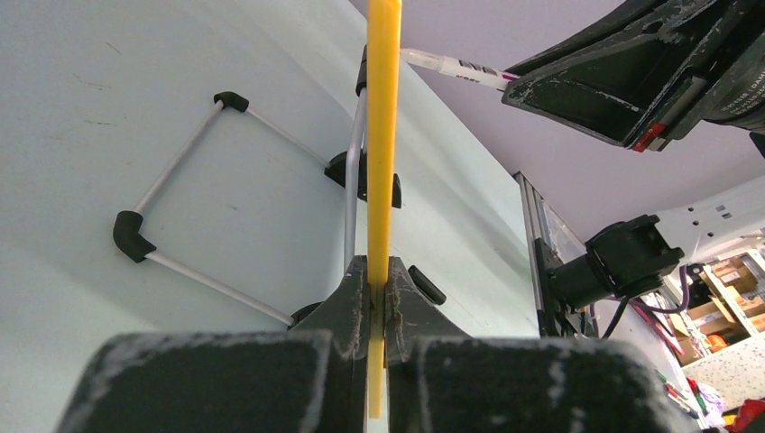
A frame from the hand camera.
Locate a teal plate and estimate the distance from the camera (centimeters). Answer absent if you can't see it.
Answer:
absent
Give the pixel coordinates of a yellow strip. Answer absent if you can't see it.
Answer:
x=383, y=135
